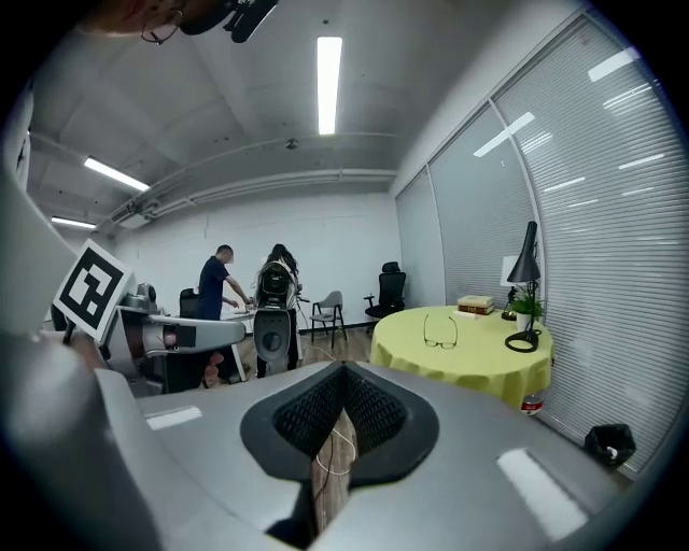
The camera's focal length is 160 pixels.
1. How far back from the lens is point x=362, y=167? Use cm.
278.6
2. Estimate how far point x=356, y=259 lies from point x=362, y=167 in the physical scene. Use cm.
183.1
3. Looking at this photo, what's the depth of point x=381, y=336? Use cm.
83.8
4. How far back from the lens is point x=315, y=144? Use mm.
2392
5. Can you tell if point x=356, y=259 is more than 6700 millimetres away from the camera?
No.
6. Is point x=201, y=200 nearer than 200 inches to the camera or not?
Yes.
